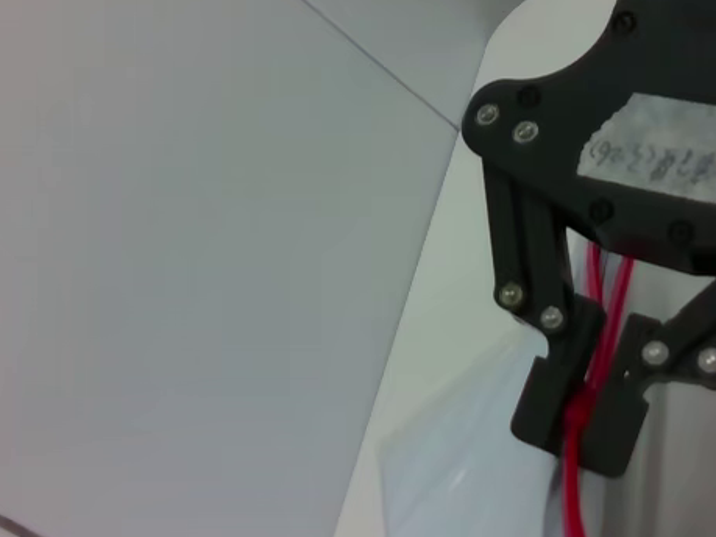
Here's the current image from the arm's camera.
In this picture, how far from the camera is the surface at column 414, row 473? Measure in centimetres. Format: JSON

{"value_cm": 51.5}

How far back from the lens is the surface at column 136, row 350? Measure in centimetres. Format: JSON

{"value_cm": 51.8}

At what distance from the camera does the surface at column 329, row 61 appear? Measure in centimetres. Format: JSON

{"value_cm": 65.2}

